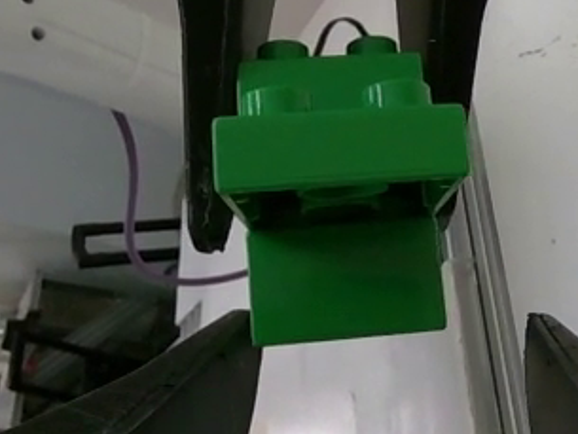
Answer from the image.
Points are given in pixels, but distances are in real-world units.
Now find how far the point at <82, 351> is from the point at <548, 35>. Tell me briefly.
264.6 cm
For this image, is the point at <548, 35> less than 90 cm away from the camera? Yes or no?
Yes
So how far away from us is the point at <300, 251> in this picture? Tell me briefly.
Its depth is about 11.9 cm.
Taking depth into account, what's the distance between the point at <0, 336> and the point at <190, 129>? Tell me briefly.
It comes to 305.3 cm.
